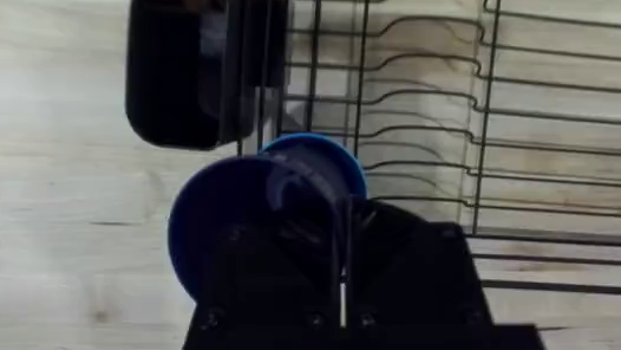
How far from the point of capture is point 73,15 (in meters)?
0.359

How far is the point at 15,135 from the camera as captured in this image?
0.371m

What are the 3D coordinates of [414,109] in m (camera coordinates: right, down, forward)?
(0.091, -0.057, 0.372)

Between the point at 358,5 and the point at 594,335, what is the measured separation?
0.384m

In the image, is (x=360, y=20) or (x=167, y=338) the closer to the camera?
(x=360, y=20)

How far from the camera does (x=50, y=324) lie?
39.4 centimetres

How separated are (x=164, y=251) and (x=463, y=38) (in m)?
0.319

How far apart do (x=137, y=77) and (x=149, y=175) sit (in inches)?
5.93

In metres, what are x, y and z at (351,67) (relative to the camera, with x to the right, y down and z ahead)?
(0.035, -0.091, 0.366)

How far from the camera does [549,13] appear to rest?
0.362m

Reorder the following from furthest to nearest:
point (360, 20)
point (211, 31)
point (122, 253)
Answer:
point (122, 253)
point (360, 20)
point (211, 31)

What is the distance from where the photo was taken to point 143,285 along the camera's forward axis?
1.282 feet

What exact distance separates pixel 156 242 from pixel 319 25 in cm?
23.4

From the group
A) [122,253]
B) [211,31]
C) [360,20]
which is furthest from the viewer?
[122,253]

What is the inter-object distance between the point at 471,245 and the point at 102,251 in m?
0.328

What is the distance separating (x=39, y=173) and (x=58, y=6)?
0.452 ft

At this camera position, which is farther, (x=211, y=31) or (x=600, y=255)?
(x=600, y=255)

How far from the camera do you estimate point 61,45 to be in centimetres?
36.2

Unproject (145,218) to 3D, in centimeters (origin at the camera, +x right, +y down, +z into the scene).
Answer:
(-14.1, 3.7, 38.2)

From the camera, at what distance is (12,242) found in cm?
38.3

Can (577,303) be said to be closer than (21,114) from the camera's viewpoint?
No

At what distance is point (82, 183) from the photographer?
14.85 inches

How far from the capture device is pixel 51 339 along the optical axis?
0.396m
